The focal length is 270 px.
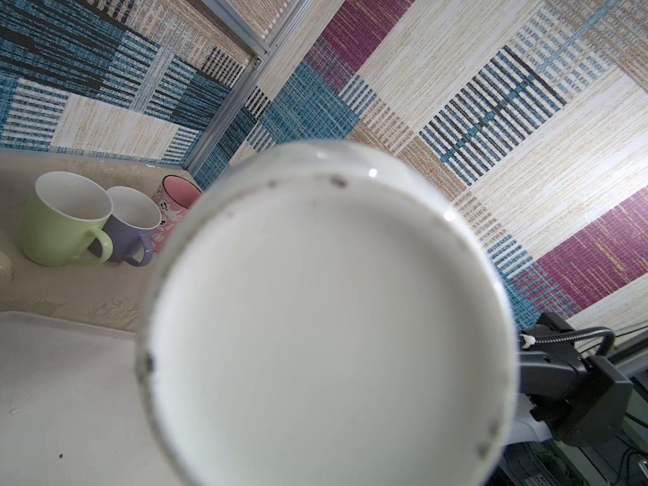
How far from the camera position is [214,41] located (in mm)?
575

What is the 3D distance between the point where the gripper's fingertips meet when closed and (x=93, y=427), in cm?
34.3

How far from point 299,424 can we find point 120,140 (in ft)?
2.395

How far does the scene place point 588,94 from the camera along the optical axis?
0.546 metres

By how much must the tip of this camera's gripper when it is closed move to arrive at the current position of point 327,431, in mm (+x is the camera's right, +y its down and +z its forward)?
(9, 0, -20)

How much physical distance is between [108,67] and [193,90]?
19.7 centimetres

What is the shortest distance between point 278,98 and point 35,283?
62.2 centimetres

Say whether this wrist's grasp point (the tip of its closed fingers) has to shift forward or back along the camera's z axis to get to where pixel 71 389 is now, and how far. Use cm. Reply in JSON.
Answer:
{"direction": "forward", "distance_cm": 19.5}

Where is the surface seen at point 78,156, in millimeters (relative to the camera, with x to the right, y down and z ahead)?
(-507, -166, 516)

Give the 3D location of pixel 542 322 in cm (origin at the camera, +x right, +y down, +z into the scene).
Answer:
(29.4, 10.0, 40.0)

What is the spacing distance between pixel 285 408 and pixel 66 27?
596mm

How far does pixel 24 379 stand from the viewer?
26.5 centimetres

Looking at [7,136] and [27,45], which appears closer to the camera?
[27,45]

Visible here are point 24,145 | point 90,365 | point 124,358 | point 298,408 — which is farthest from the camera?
point 24,145

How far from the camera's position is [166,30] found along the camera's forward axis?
484mm

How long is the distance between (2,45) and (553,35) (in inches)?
35.90

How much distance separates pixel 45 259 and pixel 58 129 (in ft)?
0.936

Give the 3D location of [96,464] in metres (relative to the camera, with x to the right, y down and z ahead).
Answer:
(-0.238, 0.217, 0.272)

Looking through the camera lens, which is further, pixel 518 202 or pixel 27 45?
pixel 518 202

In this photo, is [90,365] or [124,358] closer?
[90,365]

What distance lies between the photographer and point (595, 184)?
572mm

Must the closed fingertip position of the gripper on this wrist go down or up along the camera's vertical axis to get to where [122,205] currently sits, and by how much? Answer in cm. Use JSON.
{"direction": "up", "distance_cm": 10.7}

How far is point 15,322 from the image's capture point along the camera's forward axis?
283mm

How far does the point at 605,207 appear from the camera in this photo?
1.887 feet

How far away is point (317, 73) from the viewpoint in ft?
2.221

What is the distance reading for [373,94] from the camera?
650mm

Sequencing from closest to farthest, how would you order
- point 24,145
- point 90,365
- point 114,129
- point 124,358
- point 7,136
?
point 90,365 → point 124,358 → point 7,136 → point 24,145 → point 114,129
